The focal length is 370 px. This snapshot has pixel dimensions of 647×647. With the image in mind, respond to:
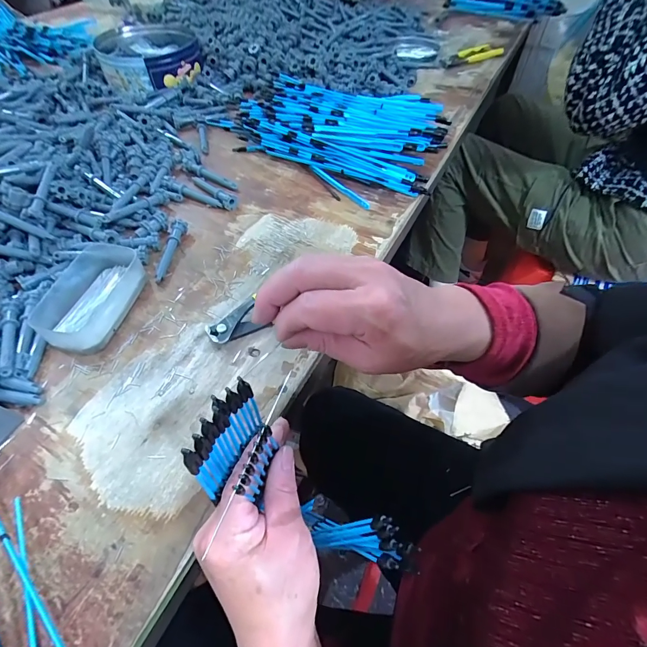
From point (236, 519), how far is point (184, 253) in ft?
1.129

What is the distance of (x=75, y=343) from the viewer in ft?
1.160

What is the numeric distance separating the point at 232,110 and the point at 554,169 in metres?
0.658

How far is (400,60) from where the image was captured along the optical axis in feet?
2.592

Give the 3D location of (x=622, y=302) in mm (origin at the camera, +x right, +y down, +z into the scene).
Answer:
(226, -16, 279)

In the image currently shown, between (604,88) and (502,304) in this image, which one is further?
(604,88)

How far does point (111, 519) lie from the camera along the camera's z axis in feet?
0.910

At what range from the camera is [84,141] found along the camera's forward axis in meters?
0.520

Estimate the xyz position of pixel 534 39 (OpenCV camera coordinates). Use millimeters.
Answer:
(604, -811, 1053)

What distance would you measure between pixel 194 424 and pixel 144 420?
4.4 cm

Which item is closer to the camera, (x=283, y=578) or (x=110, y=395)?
(x=283, y=578)

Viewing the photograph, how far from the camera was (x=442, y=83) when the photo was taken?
2.561ft

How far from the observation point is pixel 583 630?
0.465 feet

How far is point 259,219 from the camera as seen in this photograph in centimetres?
50.1

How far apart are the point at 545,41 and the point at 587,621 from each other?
4.821 ft

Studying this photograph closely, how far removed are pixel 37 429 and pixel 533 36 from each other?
1.417m

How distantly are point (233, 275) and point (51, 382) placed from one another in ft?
0.682

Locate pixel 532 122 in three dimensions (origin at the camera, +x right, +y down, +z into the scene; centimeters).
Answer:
(57.0, -54.6, 100.2)

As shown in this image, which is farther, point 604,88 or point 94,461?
point 604,88

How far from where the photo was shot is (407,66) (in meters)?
0.785

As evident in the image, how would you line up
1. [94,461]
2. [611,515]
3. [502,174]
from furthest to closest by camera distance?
1. [502,174]
2. [94,461]
3. [611,515]

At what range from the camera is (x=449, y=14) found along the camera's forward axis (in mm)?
1080

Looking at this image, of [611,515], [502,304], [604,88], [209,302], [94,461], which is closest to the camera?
[611,515]
